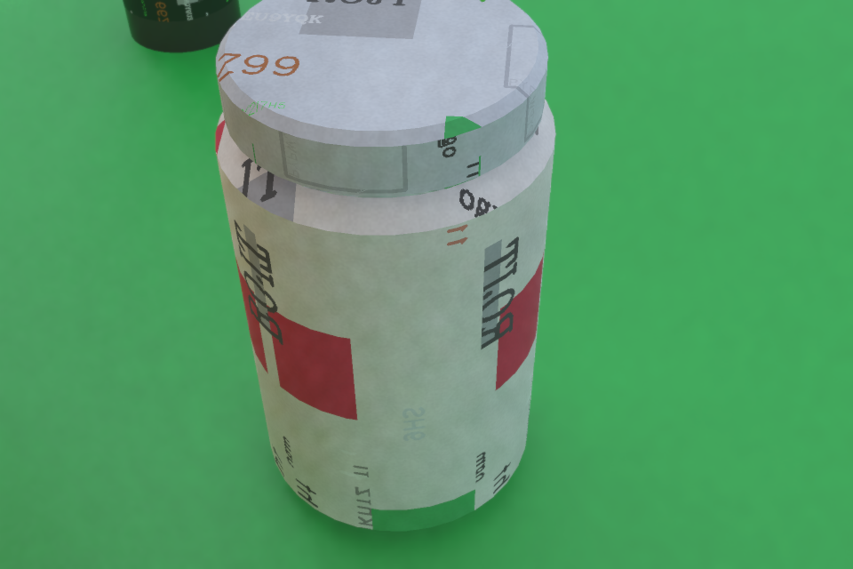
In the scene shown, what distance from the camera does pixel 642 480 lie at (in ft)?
0.90

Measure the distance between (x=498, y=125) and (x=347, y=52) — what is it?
3.5cm

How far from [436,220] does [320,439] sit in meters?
0.07

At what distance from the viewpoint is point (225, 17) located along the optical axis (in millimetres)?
440

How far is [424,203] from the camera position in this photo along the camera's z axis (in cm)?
19.0

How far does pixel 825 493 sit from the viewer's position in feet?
0.89

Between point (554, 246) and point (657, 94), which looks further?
point (657, 94)

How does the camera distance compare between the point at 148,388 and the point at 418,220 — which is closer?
the point at 418,220

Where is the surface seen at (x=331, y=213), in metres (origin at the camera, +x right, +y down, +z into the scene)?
(-0.018, -0.013, 0.190)

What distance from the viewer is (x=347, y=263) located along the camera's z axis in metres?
0.20

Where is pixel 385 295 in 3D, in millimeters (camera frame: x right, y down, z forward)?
(-8, 2, 200)

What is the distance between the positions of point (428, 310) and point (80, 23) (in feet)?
1.06

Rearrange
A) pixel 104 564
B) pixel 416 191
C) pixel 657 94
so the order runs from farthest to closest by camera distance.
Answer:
pixel 657 94 → pixel 104 564 → pixel 416 191

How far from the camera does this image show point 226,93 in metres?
0.19

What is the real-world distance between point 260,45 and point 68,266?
169mm

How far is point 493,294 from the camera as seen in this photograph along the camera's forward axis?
0.21m

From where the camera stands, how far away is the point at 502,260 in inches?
8.09

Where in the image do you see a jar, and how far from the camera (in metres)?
(389, 244), 0.190 metres
